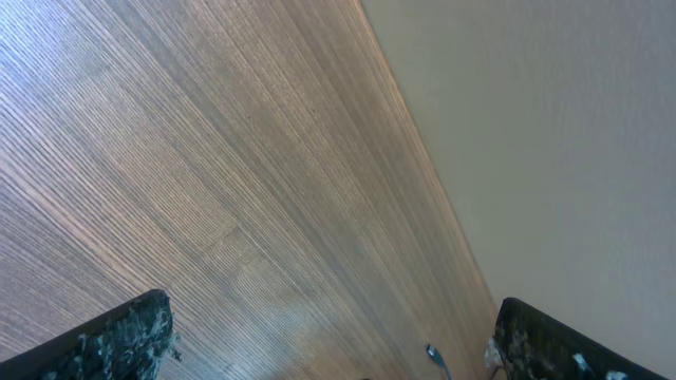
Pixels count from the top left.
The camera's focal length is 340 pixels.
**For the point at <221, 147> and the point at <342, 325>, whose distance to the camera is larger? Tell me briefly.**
The point at <342, 325>.

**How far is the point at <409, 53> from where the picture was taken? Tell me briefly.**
I'd estimate 0.424 m.

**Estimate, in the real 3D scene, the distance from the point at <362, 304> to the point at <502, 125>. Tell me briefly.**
0.280 m or so.

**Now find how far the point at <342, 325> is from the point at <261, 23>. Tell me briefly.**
Best guess: 0.350 m.

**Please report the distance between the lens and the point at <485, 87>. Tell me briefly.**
0.391 m or so.

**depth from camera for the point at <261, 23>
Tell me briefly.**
It's roughly 0.337 m from the lens.

